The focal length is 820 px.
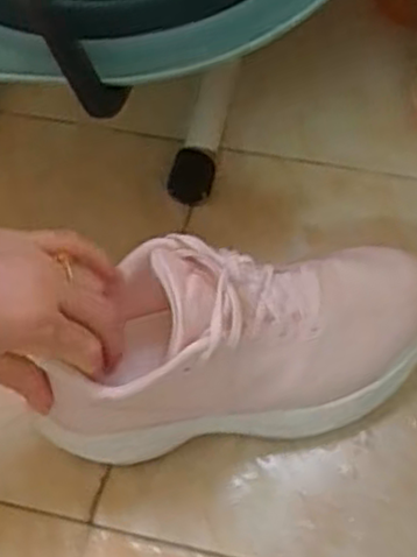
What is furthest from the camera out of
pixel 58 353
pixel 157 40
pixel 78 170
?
pixel 78 170

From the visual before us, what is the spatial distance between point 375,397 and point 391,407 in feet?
0.102

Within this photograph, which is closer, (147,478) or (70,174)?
(147,478)

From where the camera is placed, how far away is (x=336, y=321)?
48.4cm

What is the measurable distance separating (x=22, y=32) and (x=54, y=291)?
17.0cm

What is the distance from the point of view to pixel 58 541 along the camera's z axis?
19.14 inches

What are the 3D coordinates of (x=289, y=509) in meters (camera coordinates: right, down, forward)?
(0.049, 0.139, 0.492)

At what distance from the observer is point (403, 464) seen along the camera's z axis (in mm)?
506

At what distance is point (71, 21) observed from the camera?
0.470 m

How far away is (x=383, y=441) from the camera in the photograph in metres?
0.513

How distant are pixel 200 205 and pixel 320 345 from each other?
0.588 ft

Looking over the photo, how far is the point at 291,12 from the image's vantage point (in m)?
0.485

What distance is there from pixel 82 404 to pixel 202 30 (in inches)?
8.81

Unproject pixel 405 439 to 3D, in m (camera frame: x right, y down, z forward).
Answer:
(0.124, 0.101, 0.513)

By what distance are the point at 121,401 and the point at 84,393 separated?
21 mm

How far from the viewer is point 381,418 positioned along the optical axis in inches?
20.50

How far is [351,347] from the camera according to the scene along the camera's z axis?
485 millimetres

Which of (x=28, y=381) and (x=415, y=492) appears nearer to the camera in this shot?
(x=28, y=381)

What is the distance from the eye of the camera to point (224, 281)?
0.449 meters

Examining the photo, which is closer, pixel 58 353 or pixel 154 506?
pixel 58 353

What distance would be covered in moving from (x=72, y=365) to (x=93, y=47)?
18.9 cm

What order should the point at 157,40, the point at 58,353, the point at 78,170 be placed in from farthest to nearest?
the point at 78,170, the point at 157,40, the point at 58,353

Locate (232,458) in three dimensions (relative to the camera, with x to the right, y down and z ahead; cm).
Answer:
(1.5, 11.1, 50.4)
